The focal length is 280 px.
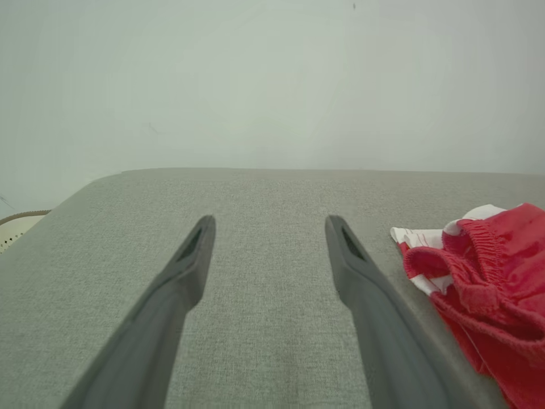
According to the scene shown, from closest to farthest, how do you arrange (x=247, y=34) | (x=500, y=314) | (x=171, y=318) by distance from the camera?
(x=171, y=318), (x=500, y=314), (x=247, y=34)

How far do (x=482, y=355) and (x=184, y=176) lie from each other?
0.385 m

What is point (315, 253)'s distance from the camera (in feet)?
0.832

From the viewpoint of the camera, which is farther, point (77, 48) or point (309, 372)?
point (77, 48)

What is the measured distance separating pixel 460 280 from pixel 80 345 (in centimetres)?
25.3

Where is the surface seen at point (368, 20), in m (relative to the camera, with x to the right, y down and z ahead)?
(0.162, -0.313, 0.458)

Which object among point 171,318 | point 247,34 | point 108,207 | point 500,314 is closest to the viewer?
point 171,318

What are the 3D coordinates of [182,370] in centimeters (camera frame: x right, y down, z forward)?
(-5.6, 10.3, 17.2)

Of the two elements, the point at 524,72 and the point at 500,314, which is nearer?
the point at 500,314

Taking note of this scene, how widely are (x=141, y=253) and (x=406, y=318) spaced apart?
0.822ft

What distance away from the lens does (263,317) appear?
0.661 ft

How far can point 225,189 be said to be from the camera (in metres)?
0.364

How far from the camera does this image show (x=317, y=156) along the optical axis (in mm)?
584

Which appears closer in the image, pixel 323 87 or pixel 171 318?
pixel 171 318

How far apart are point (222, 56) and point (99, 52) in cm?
23.4

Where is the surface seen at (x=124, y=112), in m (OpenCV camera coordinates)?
(-0.301, -0.186, 0.545)

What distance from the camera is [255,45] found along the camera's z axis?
1.578 ft

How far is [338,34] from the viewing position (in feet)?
1.545

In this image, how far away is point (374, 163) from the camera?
1.938 feet

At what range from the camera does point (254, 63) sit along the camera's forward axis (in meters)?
0.497

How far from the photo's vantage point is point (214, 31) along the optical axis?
0.472m

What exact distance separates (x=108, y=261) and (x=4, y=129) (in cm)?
57.8

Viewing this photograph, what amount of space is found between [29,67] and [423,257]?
2.382 feet
